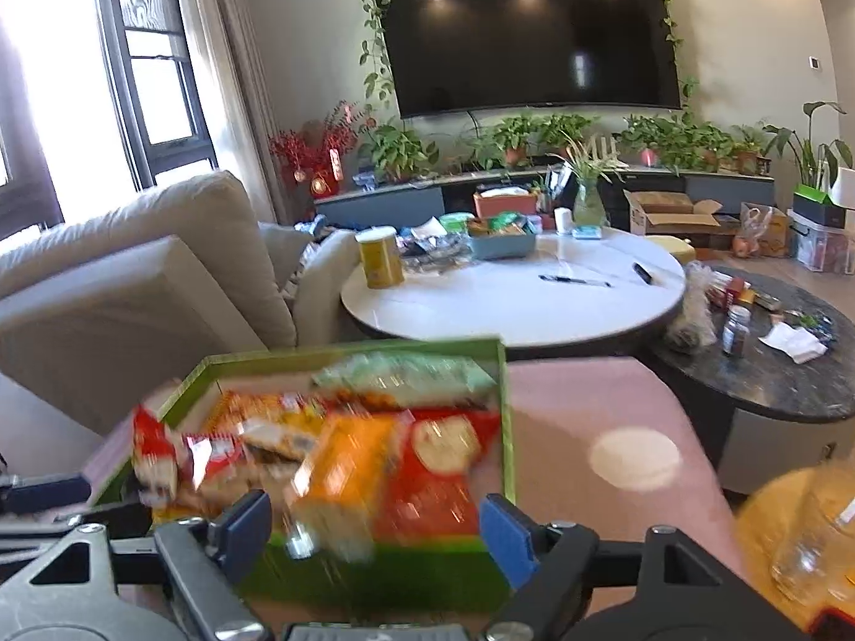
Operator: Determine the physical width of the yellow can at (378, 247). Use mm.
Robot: 81 mm wide.
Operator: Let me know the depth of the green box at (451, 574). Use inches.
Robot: The depth is 8.3 in.
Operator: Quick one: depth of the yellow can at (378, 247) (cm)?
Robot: Depth: 94.4 cm.
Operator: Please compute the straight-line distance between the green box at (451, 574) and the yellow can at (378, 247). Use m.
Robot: 0.831 m
